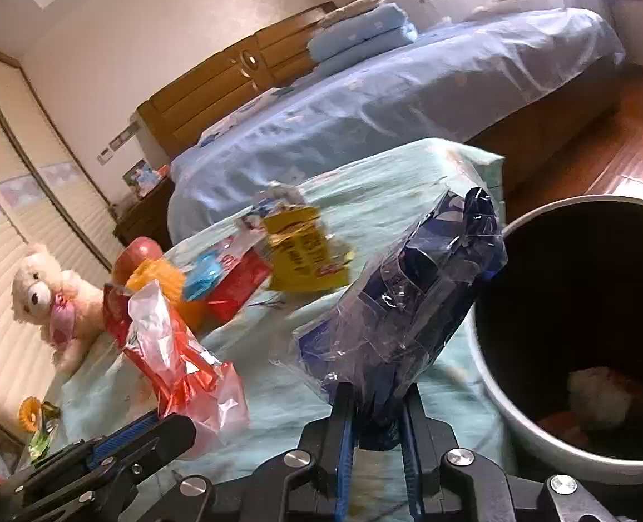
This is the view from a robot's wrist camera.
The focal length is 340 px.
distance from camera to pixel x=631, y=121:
92 cm
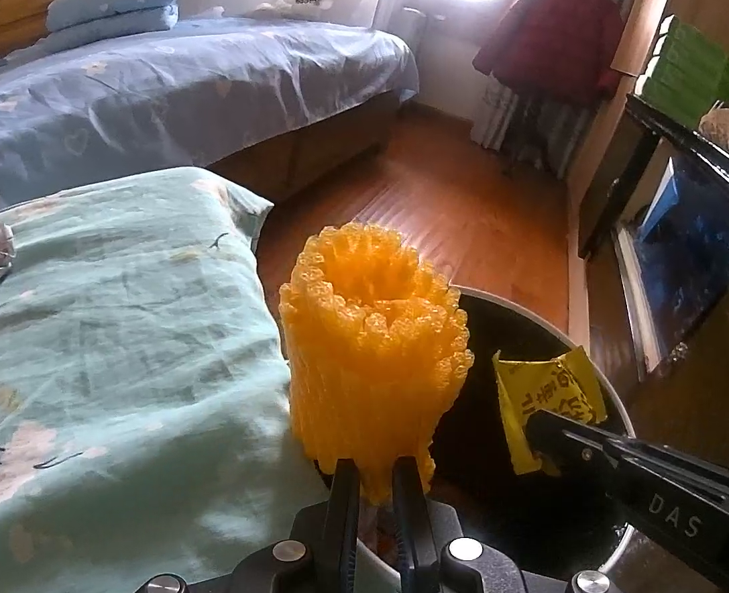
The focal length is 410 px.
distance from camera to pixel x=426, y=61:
210 cm
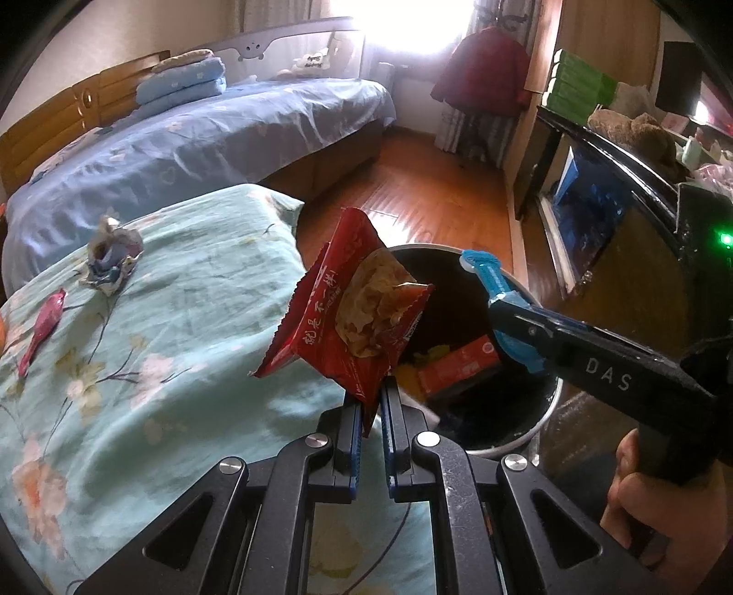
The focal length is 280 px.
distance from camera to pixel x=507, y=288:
18 cm
